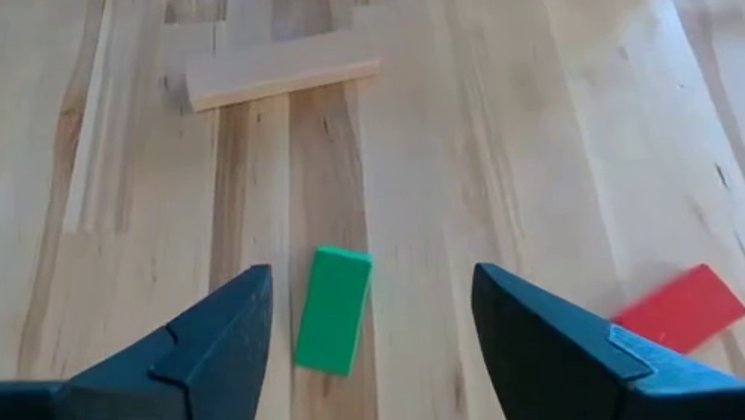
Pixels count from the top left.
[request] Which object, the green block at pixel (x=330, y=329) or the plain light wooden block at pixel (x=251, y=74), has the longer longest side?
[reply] plain light wooden block
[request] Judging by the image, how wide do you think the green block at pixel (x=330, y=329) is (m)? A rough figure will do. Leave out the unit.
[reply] 0.03
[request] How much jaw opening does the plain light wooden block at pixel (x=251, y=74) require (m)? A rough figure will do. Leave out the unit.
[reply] 0.03
